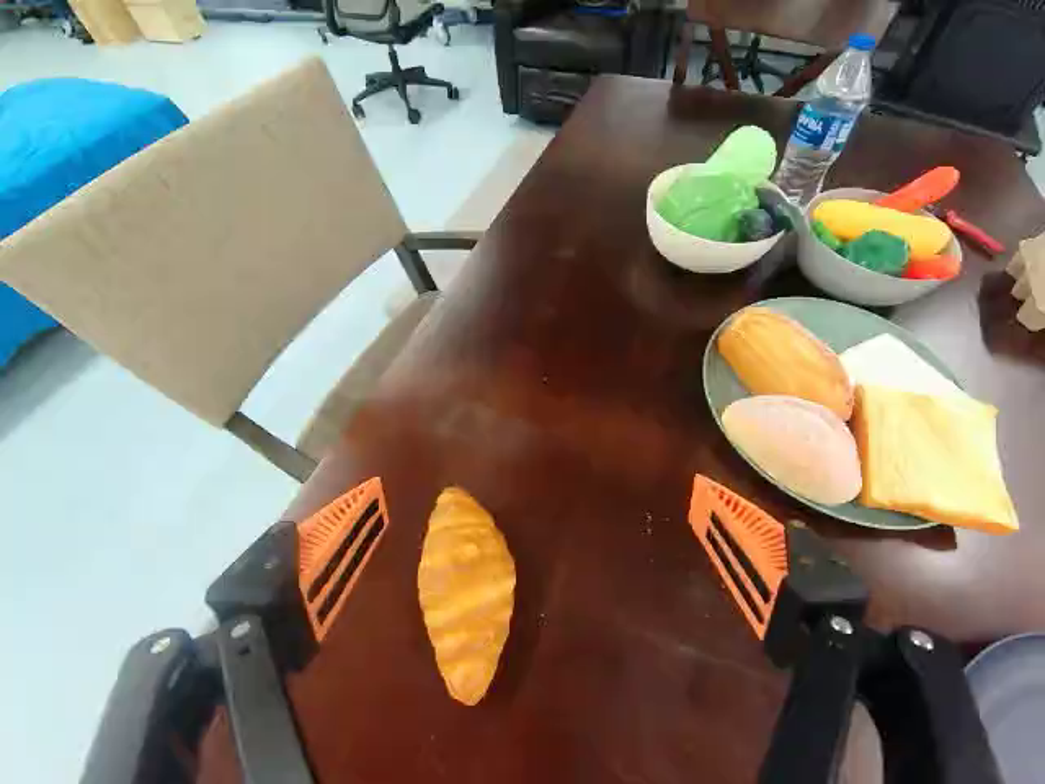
distance camera to the green plate: 38.8 cm
the golden-brown croissant width, estimated: 6.6 cm
estimated depth of the golden-brown croissant: 26.0 cm
